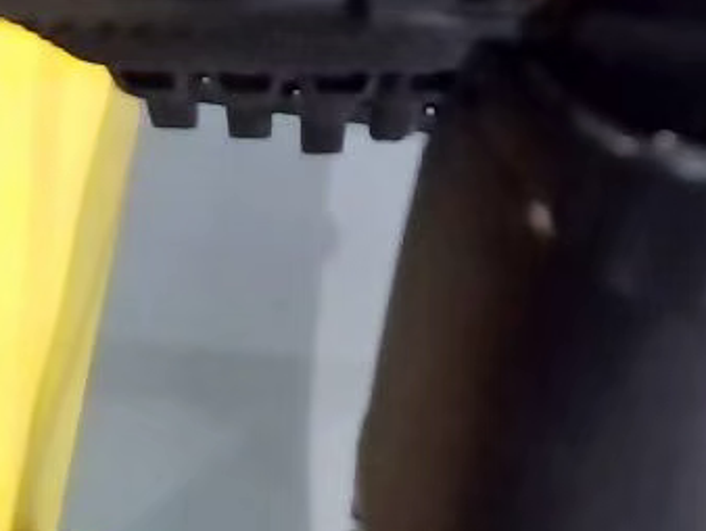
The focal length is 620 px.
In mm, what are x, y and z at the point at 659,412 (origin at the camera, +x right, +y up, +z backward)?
(22, -11, -50)

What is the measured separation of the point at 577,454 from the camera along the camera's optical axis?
0.170 ft

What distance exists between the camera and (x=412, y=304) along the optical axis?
6.3 cm

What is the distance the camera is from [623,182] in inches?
1.83

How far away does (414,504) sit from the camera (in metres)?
0.064

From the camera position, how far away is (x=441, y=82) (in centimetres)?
8.1

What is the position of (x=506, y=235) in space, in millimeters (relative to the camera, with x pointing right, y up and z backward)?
(12, 3, -51)

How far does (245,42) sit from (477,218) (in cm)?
3.3

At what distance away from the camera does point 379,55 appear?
0.069 meters

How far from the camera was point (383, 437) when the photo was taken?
70 millimetres

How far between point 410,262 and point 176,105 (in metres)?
0.061

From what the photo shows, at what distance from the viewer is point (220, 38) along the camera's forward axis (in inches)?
2.62

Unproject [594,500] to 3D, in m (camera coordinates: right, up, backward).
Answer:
(0.018, -0.018, -0.053)

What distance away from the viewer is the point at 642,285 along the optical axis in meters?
0.047

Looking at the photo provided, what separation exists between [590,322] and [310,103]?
0.062 meters
